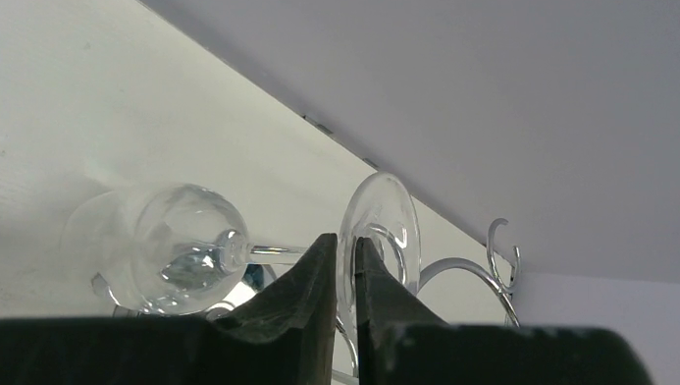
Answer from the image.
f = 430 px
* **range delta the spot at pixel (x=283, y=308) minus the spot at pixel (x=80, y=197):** -8.8 inches
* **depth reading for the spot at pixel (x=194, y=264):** 13.9 inches
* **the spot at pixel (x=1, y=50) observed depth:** 10.9 inches
